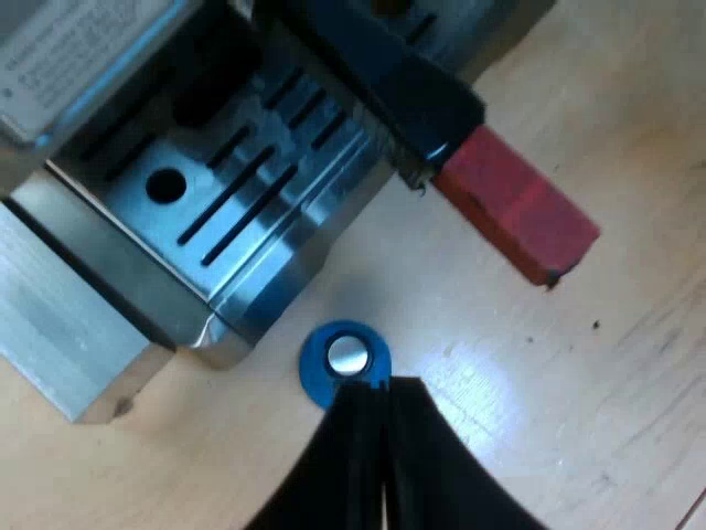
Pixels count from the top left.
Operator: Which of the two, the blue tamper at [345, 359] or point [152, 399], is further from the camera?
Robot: Point [152, 399].
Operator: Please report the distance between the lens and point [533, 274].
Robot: 0.190 meters.
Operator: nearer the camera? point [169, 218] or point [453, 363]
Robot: Point [169, 218].
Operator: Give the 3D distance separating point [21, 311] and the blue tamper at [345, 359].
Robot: 0.154 meters.
